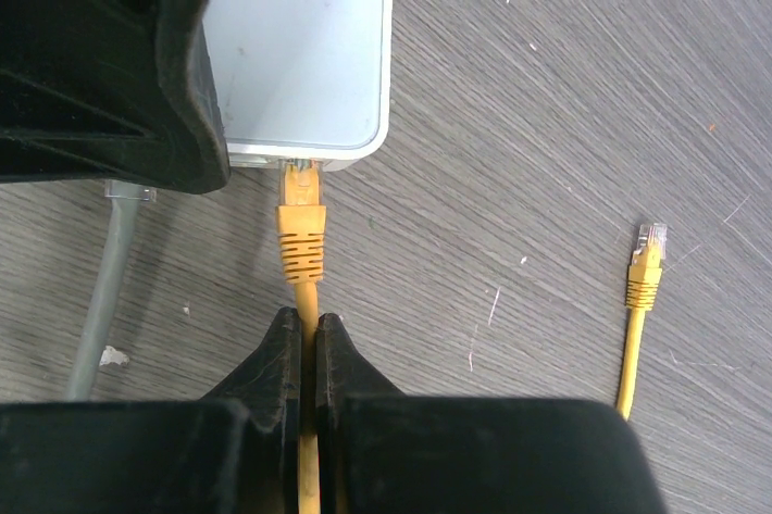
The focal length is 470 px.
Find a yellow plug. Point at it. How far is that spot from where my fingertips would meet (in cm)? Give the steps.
Where the fingertips would meet: pixel (311, 324), depth ≈ 14.9 cm
Yellow plug: pixel (644, 272), depth ≈ 23.4 cm
Forward = object depth − fingertip depth = 23.4 − 14.9 = 8.5 cm
Right of the fingertips ≈ 16.6 cm
Down from the fingertips ≈ -1.5 cm
Straight-line distance = √(forward² + right² + down²) = √(8.5² + 16.6² + (-1.5)²) = 18.7 cm
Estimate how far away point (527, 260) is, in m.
0.21
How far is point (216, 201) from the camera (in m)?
0.15
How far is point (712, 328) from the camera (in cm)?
27.7
